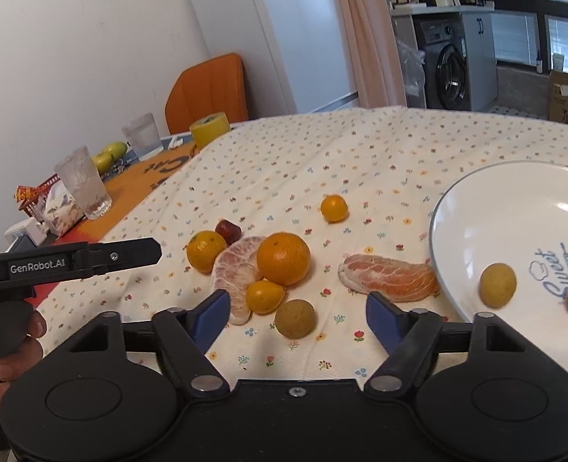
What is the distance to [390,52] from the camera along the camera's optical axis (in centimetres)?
106.1

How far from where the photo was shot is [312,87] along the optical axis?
1023 millimetres

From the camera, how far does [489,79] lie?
1795 mm

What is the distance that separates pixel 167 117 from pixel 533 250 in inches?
54.87

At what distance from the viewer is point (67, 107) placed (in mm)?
954

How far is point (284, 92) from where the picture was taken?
996 millimetres

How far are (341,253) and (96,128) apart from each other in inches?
49.99

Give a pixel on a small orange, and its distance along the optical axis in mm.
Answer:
[334,208], 277 mm

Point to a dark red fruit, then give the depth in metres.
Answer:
(229, 231), 0.294 metres

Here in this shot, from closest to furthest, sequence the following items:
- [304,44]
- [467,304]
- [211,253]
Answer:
[467,304]
[211,253]
[304,44]

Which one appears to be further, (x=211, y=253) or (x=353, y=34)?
(x=353, y=34)

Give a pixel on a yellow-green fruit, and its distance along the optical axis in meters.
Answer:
(497, 285), 0.151 meters

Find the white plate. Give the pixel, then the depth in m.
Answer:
[493, 193], 0.210 m

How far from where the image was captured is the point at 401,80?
114.9 centimetres

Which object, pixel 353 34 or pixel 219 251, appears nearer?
pixel 219 251

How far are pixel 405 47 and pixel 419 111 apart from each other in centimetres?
105.2

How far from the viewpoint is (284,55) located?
90.6 cm

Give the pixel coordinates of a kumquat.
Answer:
(264, 297)

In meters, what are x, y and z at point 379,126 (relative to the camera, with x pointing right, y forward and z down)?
(0.145, 0.433, -0.160)

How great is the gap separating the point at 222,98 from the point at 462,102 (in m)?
1.547

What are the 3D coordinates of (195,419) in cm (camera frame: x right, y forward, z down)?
(-1.7, 4.7, 3.5)

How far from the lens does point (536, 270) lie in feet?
0.538

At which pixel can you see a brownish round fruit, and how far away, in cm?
(295, 318), 19.4 cm
